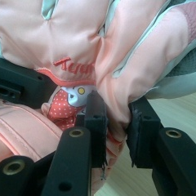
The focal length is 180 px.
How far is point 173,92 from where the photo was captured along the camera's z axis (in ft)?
0.306

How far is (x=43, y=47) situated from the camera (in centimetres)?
9.1

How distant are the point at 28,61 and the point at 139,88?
0.204ft

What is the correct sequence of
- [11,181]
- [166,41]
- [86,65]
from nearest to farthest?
[11,181], [166,41], [86,65]

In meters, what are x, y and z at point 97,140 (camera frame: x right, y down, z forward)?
(0.000, 0.019, 0.077)

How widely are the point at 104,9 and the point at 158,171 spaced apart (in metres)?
0.076

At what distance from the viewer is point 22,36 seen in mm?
89

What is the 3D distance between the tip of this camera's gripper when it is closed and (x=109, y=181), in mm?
175

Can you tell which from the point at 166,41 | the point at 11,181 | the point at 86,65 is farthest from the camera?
the point at 86,65

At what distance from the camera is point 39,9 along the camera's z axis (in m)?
0.086

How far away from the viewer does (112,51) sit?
8.5 cm

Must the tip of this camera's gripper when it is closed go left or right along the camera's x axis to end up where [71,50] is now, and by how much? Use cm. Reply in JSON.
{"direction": "left", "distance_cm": 2.1}

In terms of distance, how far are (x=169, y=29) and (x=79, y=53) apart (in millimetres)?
42

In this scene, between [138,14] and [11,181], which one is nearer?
[11,181]

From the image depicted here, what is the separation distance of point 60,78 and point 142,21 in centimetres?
5.1

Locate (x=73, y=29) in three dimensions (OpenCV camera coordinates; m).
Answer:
(-0.012, -0.033, 0.085)

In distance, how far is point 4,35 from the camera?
0.294 feet

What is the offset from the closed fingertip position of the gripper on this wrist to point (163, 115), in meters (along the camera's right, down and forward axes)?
(0.094, 0.019, 0.166)

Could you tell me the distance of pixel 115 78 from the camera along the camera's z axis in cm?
8.9

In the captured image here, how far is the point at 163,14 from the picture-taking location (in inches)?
2.92

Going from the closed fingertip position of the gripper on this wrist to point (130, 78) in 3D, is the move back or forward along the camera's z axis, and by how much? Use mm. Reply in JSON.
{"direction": "back", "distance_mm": 29}

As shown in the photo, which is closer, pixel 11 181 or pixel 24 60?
pixel 11 181

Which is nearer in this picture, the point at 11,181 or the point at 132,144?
the point at 11,181

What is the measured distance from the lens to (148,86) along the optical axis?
85 millimetres

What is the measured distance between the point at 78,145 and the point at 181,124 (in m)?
0.240

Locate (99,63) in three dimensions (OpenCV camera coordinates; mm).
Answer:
(1, -18, 93)
